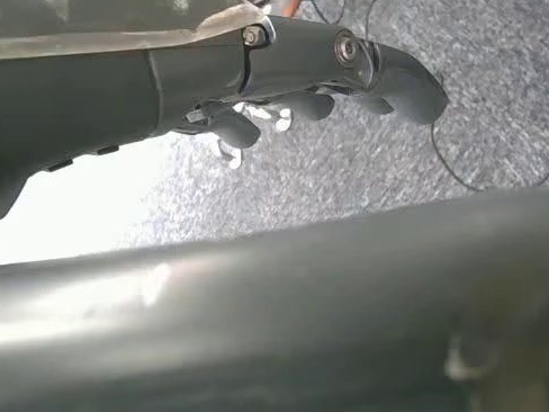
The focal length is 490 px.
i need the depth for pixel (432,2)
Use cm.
74.5 centimeters from the camera.
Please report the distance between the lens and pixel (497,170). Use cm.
Close to 61.5 centimeters.
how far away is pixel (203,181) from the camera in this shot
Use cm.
113.2 centimeters.
